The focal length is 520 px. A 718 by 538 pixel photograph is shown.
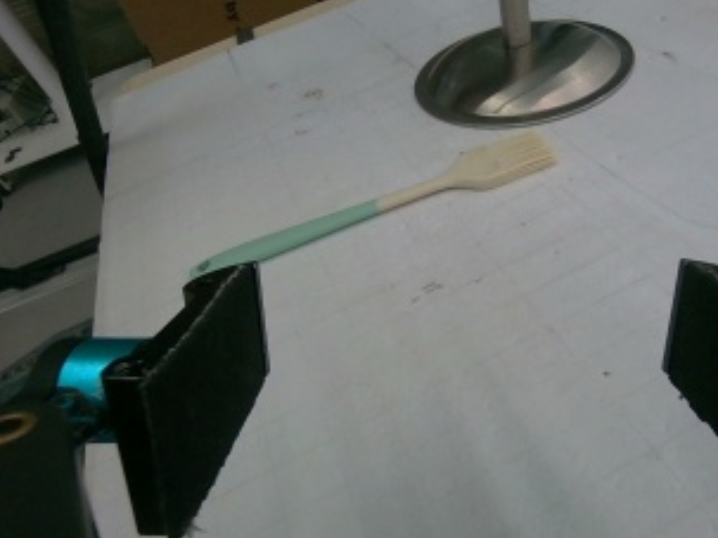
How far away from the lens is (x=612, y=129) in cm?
27.4

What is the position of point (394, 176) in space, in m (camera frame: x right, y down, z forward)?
(0.021, -0.054, 0.300)

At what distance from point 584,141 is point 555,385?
0.155 meters

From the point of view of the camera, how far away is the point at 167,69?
0.556m

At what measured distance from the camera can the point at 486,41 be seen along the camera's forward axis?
1.232 ft

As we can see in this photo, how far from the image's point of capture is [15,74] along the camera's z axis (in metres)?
2.309

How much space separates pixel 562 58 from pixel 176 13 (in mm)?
1753

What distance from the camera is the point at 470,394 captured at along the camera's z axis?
190 mm

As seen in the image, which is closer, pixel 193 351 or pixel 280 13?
pixel 193 351

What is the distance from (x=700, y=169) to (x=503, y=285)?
0.117 m

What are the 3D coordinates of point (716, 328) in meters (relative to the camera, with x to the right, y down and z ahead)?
(0.060, 0.010, 0.080)

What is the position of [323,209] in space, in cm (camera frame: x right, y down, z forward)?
(-1.9, -3.4, 29.8)

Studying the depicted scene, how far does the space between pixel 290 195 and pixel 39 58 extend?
2238mm

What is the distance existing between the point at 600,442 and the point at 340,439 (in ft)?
0.303

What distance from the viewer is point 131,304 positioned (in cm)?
28.8

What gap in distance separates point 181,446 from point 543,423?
13.8 centimetres

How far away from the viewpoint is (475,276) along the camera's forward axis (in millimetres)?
230

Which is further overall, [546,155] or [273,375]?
[546,155]

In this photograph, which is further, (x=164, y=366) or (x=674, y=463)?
(x=674, y=463)

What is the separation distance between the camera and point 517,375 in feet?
0.619

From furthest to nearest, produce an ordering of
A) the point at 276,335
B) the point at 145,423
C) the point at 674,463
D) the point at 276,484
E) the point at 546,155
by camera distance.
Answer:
the point at 546,155 > the point at 276,335 > the point at 276,484 > the point at 674,463 > the point at 145,423

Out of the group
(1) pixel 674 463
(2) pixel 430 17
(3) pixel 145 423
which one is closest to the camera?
(3) pixel 145 423

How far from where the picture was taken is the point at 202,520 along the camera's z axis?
7.43 inches
